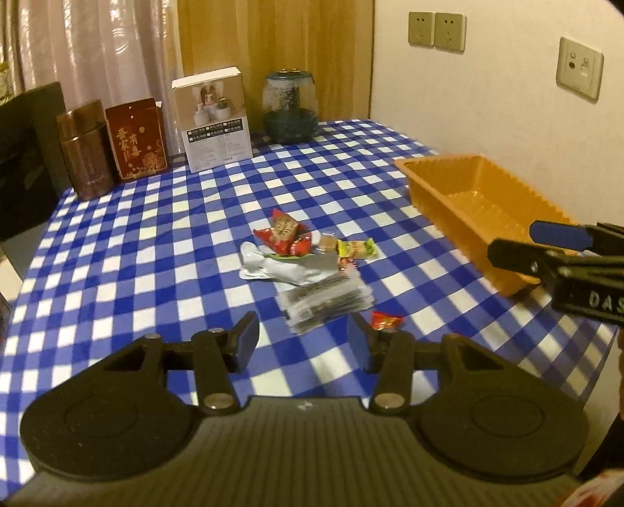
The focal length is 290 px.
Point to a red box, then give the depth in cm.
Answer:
(137, 138), 47.6 cm

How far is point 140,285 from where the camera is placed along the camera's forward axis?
31.0 centimetres

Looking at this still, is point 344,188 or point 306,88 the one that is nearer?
point 344,188

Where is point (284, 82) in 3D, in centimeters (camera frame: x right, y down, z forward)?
(-3.9, -33.7, 52.9)

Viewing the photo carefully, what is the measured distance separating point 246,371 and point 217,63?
2.017ft

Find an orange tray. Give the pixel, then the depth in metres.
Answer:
[468,198], 0.441 metres

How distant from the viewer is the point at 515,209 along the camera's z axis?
38.5 cm

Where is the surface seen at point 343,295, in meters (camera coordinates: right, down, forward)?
(0.038, 0.046, 0.271)

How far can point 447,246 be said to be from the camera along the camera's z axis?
351 mm

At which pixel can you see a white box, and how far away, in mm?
[212,119], 492 mm

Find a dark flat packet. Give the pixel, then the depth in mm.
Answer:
(325,302), 264 mm

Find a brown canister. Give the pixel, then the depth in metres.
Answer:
[84, 154], 0.427 metres

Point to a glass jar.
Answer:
[291, 107]

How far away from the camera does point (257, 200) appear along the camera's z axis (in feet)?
1.471

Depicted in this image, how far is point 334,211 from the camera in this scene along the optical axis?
1.373 feet

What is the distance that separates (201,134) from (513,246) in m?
0.528

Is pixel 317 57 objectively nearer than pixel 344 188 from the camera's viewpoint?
No

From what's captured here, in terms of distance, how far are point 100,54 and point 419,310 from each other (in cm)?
158.7

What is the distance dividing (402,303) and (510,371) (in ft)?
0.755

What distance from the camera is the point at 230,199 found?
1.487 ft

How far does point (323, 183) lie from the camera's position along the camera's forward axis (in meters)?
0.483

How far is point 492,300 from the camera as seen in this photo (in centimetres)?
27.5

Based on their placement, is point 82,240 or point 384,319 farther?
point 82,240
